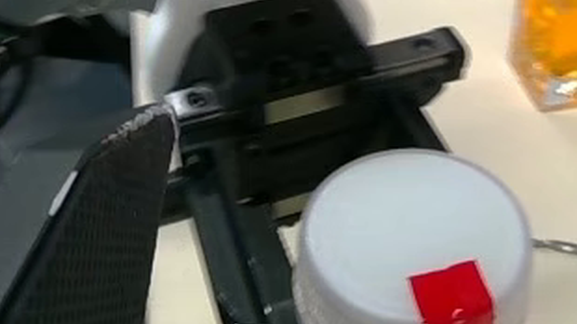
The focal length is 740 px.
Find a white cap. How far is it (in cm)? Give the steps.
Pixel: (414, 269)
Endpoints: (299, 259), (527, 291)
Apparent span = sqrt((527 - 299)**2 + (291 - 259)**2) = 230 px
Actual span ~ 3.3 cm
Distance from the camera = focal length * actual span / apparent span = 740 * 3.3 / 230 = 10.6 cm
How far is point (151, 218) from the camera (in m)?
0.091
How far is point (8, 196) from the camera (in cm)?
7.0
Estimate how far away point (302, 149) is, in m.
0.181
